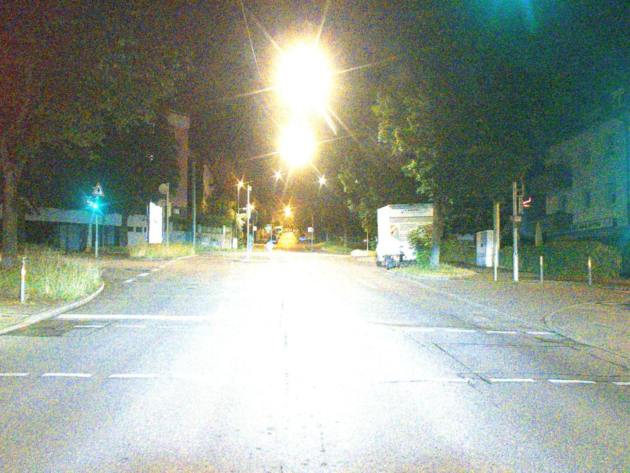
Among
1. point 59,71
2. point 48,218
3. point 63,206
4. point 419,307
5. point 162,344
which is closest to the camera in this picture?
point 162,344

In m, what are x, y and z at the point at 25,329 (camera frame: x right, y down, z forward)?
(-4.76, 1.45, 10.91)

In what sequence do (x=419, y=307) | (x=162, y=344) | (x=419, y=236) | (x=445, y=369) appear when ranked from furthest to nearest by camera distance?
(x=419, y=236) > (x=419, y=307) > (x=162, y=344) > (x=445, y=369)

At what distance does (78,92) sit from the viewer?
17.8 m

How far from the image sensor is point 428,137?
99.6 ft

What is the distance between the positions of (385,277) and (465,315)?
13.0 metres

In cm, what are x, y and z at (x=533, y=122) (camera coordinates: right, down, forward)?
(888, -443, 2720)

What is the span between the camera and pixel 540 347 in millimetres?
9820

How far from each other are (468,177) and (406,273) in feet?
16.2

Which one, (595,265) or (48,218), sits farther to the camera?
(48,218)

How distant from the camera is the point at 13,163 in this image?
60.0 ft

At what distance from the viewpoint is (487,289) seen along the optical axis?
797 inches

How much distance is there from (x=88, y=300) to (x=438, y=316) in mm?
7735

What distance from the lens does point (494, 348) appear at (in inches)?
379

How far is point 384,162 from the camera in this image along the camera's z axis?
42.9 m

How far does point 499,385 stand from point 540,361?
1.70 metres

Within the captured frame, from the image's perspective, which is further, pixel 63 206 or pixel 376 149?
pixel 63 206

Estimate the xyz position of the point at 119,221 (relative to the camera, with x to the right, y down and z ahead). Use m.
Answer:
(-18.09, -1.32, 61.30)

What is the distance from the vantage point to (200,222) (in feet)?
230

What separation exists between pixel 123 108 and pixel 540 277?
632 inches

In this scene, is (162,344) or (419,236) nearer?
(162,344)

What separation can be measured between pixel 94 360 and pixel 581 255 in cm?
2352

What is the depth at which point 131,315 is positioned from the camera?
504 inches
